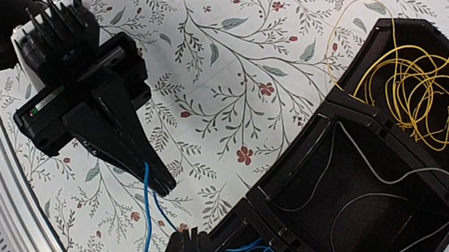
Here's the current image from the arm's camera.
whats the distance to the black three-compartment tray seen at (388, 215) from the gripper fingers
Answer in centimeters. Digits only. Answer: 26.4
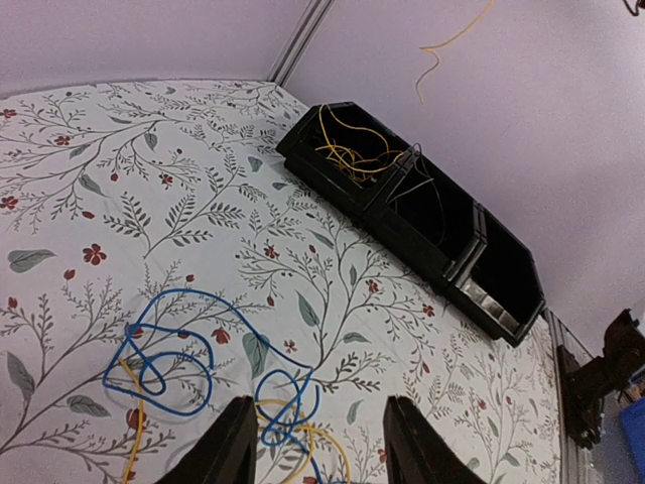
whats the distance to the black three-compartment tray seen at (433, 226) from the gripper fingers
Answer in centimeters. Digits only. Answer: 43.2
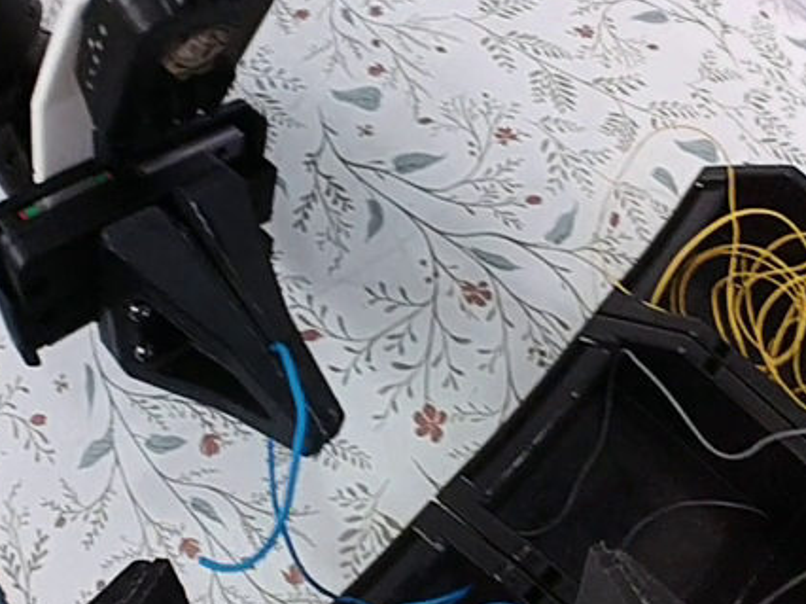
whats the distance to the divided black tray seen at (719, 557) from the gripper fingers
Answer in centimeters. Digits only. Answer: 28.1
